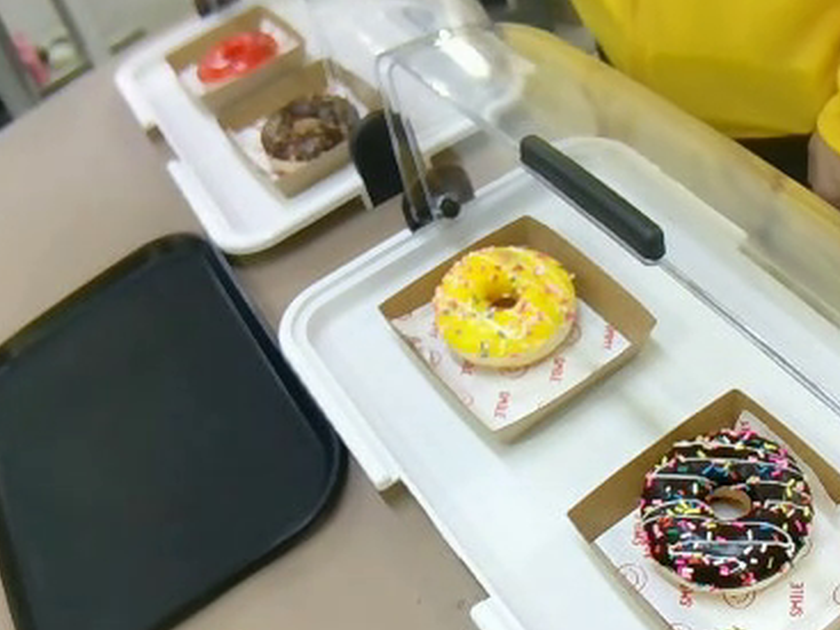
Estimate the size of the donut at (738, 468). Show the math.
Physical size ≈ 9.2 cm
Edge pixels: (639, 509), (811, 509)
Apparent size = 811 - 639 = 172 px
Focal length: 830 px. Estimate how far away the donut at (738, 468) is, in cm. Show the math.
Depth = focal length · physical size / apparent size = 830 · 9.2 / 172 = 44.4 cm
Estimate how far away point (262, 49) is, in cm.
80.3
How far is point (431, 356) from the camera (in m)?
0.551
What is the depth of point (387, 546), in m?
0.485
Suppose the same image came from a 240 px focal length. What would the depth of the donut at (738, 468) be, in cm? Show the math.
Depth = focal length · physical size / apparent size = 240 · 9.2 / 172 = 12.8 cm
